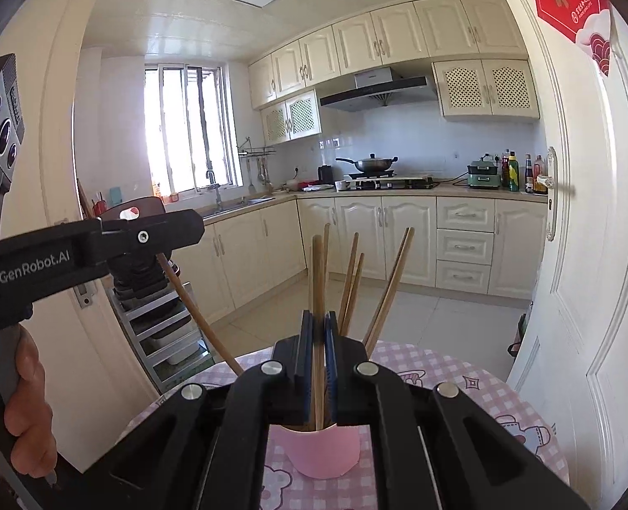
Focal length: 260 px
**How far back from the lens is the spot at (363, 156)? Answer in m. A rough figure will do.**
2.3 m

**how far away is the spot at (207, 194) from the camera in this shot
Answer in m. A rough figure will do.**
2.1 m

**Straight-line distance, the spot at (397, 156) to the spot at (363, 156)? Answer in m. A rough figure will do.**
0.3 m

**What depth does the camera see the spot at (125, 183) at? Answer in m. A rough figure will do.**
1.5 m

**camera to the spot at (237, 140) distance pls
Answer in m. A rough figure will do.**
2.3 m

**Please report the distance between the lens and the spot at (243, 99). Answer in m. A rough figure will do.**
2.3 m

